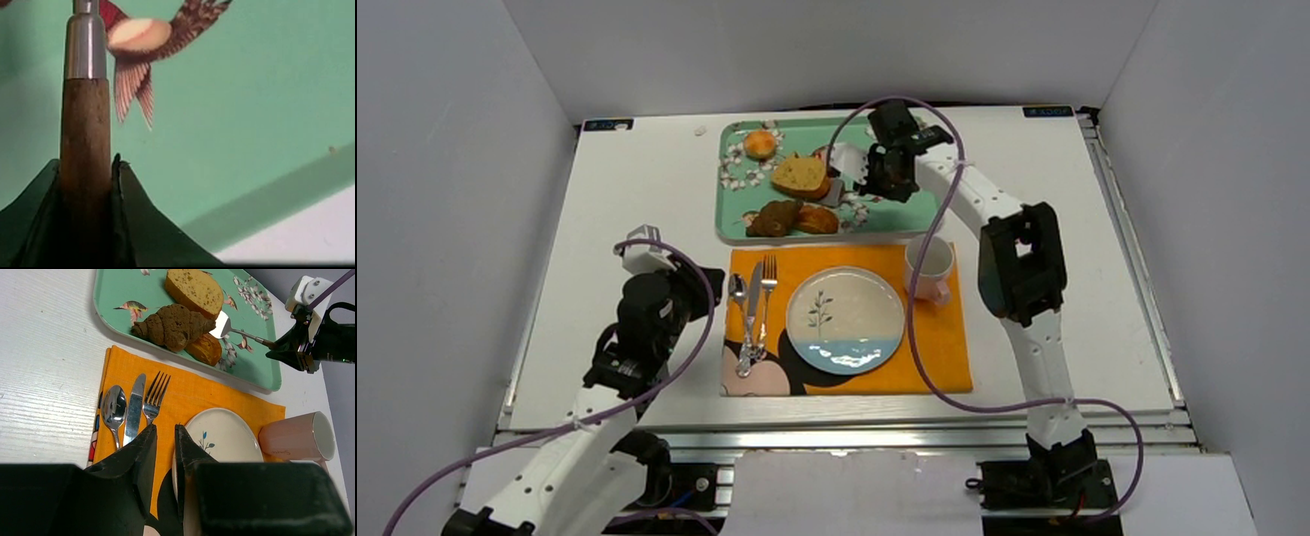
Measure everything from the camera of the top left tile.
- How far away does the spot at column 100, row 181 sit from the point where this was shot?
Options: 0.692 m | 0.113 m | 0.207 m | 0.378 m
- 0.113 m
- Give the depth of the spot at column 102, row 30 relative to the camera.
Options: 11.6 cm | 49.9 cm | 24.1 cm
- 11.6 cm
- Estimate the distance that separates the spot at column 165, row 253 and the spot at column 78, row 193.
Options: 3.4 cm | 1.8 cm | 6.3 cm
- 3.4 cm
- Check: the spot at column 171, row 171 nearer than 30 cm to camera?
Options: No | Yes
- Yes
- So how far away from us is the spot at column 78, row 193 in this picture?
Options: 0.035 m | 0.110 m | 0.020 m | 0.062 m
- 0.110 m
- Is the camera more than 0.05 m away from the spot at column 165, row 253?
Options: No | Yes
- Yes
